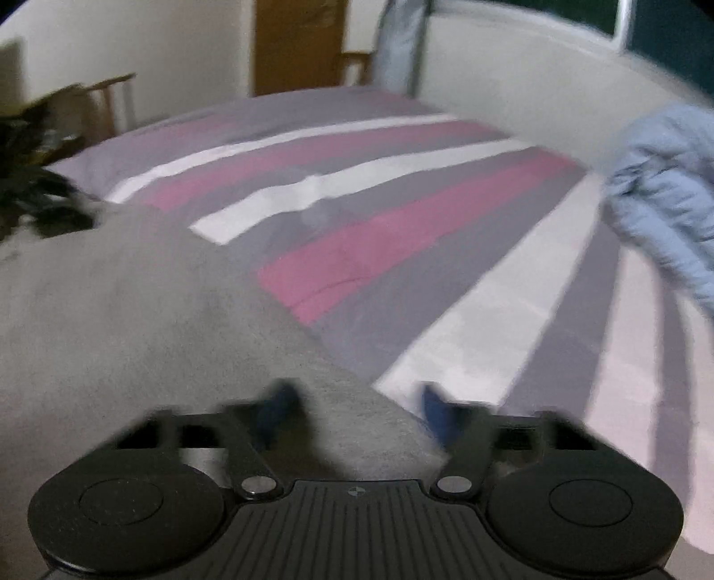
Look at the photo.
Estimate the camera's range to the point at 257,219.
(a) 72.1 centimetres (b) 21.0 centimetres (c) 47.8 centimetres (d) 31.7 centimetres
(b)
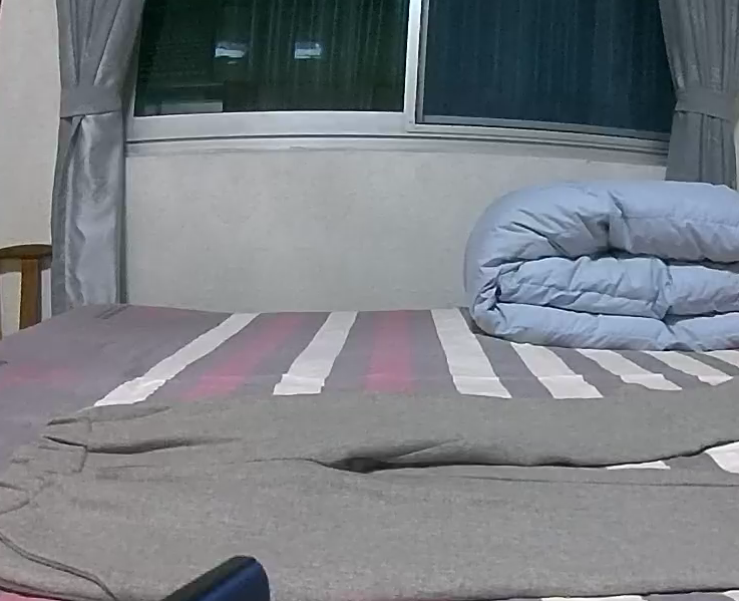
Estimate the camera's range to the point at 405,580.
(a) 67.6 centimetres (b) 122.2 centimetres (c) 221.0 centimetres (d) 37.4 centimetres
(d)
